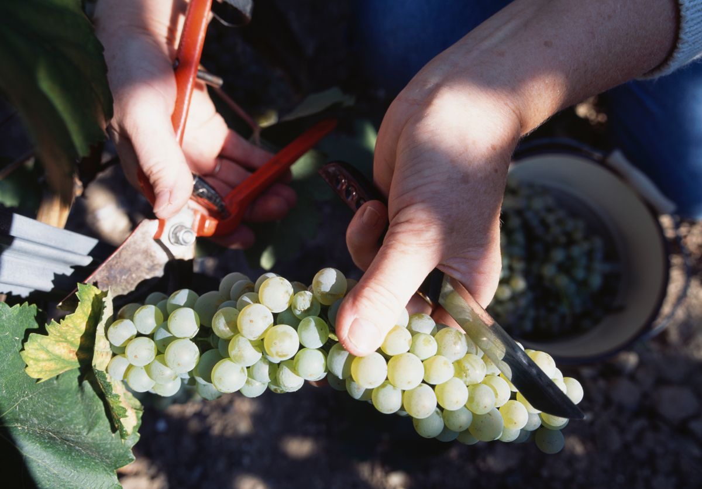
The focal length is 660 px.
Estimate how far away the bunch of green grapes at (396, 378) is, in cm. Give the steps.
Endpoints: (108, 345), (567, 420)
True size ≈ 21.1 cm
Apparent size = √((567 − 108)² + (420 − 345)²) = 465 px
Depth = focal length × true size / apparent size = 660 × 21.1 / 465 = 29.9 cm
